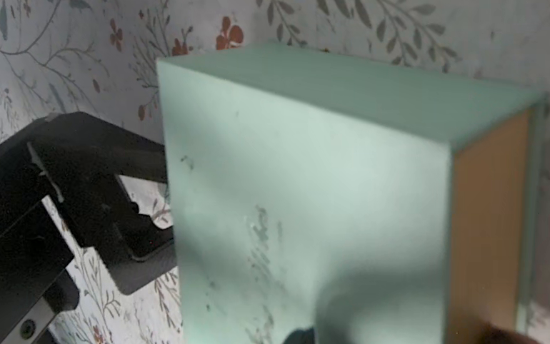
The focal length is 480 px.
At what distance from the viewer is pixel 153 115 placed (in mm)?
230

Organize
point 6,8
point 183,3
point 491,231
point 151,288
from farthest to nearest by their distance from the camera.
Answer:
point 6,8, point 151,288, point 183,3, point 491,231

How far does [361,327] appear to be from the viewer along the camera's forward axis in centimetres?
9.3

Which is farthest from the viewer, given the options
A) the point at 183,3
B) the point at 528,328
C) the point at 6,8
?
the point at 6,8

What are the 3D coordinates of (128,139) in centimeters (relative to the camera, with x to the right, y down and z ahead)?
(-4.6, -1.2, 18.1)

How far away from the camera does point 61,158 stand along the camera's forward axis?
0.603 feet

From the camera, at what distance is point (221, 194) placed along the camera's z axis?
4.82 inches

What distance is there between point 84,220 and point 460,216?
151mm

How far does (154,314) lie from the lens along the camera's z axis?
0.289 metres

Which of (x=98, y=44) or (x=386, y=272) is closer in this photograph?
(x=386, y=272)

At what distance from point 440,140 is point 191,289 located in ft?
0.317

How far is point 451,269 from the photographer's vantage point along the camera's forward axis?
0.244ft

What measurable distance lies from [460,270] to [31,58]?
1.120 feet

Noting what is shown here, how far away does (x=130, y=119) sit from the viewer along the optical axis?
0.253m

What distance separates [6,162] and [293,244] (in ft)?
0.379

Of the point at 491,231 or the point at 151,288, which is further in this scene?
the point at 151,288

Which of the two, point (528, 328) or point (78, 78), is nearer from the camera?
point (528, 328)

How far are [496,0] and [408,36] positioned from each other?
0.081 ft

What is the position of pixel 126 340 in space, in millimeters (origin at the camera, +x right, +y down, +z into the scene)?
(-81, 89, 337)

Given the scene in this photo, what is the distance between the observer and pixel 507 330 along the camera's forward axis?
0.292ft

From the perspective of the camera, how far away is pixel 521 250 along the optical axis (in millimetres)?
94

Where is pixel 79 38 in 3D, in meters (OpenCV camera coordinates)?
(-0.098, -0.067, 0.280)

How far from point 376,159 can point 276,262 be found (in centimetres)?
4.0
